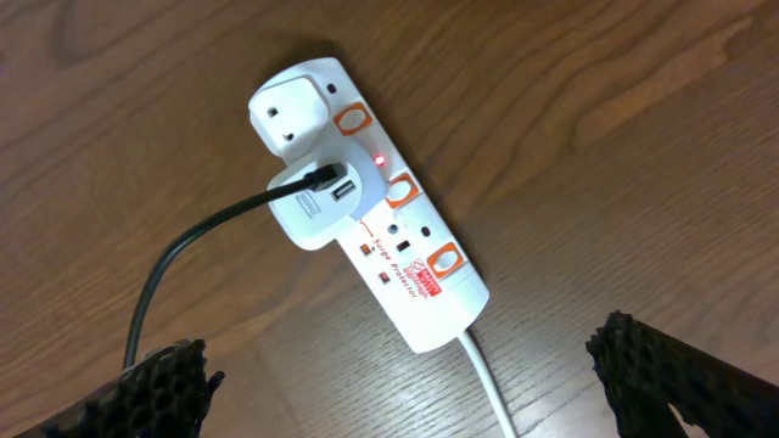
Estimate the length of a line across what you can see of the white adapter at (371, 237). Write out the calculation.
True span ≈ 20.6 cm
Opposite edges: (269, 81), (442, 344)
Span in pixels = sqrt((442 - 269)^2 + (344 - 81)^2) = 315 px
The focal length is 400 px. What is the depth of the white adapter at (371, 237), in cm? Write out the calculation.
Depth = focal length * true span / span in pixels = 400 * 20.6 / 315 = 26.2 cm
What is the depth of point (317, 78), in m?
0.250
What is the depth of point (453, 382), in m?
0.295
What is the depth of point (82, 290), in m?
0.319
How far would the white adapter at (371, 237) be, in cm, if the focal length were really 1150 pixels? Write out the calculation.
Depth = focal length * true span / span in pixels = 1150 * 20.6 / 315 = 75.2 cm
